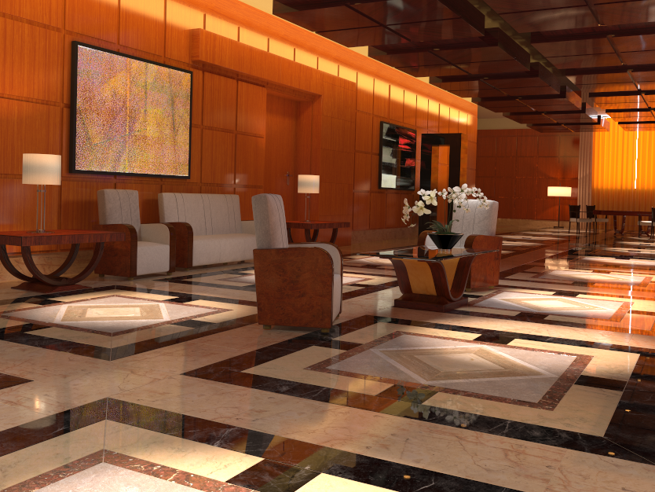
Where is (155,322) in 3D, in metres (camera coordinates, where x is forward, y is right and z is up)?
(5.12, -1.26, -0.56)

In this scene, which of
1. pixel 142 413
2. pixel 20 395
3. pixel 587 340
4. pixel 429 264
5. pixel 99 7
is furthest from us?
pixel 99 7

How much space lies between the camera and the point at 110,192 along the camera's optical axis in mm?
7658

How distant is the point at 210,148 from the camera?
9804 mm

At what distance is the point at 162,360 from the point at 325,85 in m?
9.07

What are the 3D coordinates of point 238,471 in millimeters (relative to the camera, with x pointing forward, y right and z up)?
(2458, -309, -782)

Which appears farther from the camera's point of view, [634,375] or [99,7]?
[99,7]

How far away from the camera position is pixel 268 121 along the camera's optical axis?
1171cm

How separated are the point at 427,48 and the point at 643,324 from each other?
6497mm

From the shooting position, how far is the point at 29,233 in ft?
21.2

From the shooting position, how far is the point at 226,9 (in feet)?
32.7

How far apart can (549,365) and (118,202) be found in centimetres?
523

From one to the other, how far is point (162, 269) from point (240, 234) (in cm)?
188

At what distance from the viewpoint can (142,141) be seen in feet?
28.1

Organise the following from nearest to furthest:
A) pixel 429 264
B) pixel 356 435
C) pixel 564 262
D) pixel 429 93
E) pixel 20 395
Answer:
1. pixel 356 435
2. pixel 20 395
3. pixel 429 264
4. pixel 564 262
5. pixel 429 93

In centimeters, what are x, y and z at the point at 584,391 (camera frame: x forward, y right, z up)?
(363, 132, -74)

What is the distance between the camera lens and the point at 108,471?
242 cm

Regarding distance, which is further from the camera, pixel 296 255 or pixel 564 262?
pixel 564 262

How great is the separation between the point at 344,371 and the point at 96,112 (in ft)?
17.4

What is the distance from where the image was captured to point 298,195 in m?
12.5

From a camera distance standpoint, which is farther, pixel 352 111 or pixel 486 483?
pixel 352 111

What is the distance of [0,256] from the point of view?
6.43 meters

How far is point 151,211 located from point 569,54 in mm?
6842
